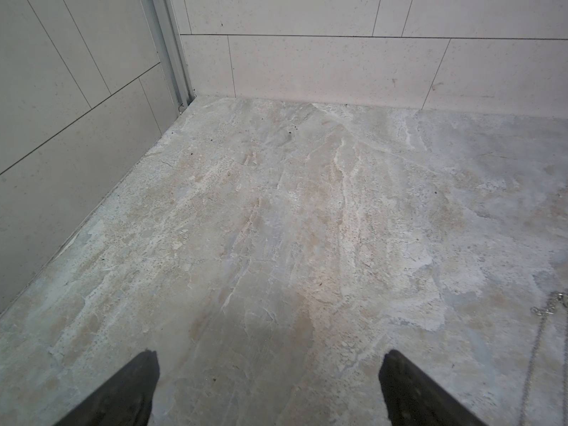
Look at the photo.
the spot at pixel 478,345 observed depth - 16cm
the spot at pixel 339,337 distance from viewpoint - 16cm
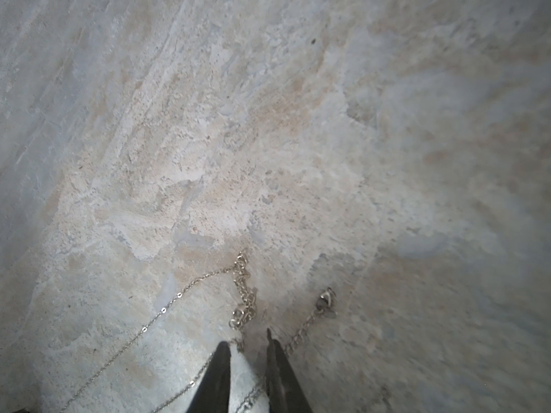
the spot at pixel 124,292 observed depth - 12cm
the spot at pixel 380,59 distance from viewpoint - 11cm
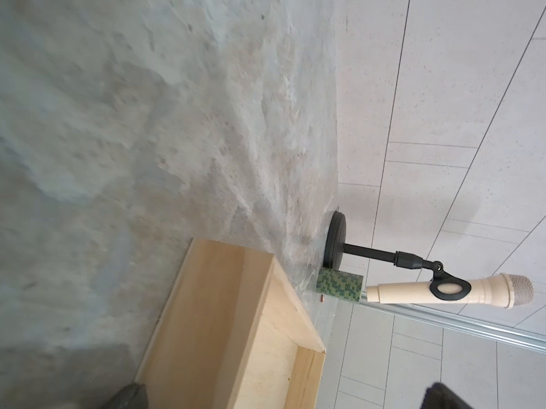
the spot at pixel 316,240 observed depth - 37cm
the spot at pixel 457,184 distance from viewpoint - 47cm
